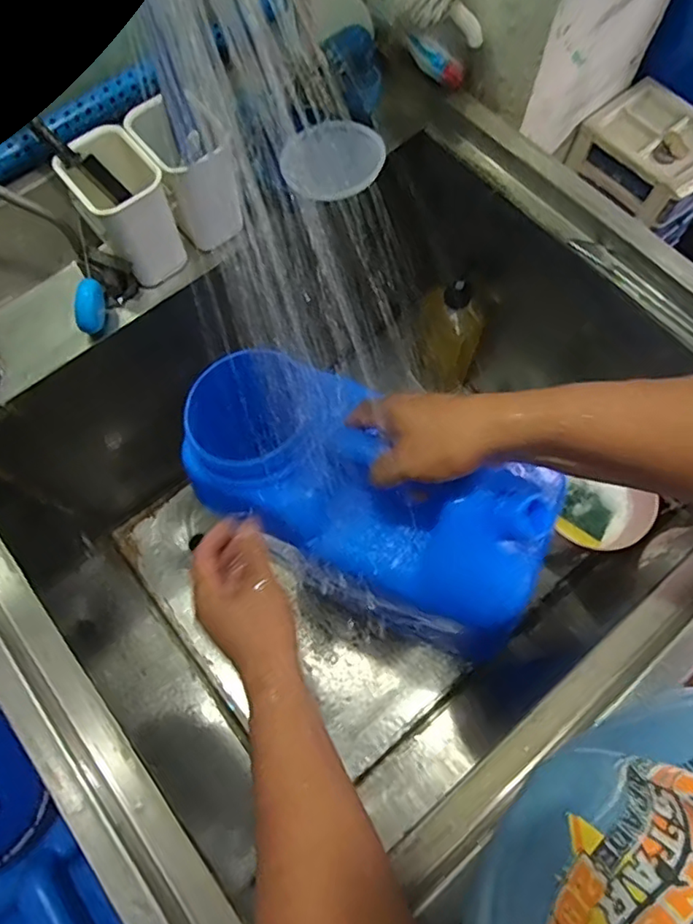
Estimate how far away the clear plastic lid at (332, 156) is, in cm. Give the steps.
Endpoints: (279, 158), (386, 158)
True size ≈ 11.3 cm
Apparent size = 386 − 279 = 107 px
Focal length ≈ 560 px
Distance = focal length × true size / apparent size = 560 × 11.3 / 107 = 59.1 cm
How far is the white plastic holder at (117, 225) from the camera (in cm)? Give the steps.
Endpoints: (77, 138), (181, 270)
True size ≈ 16.2 cm
Apparent size = √((181 − 77)² + (270 − 138)²) = 168 px
Distance = focal length × true size / apparent size = 560 × 16.2 / 168 = 54.0 cm
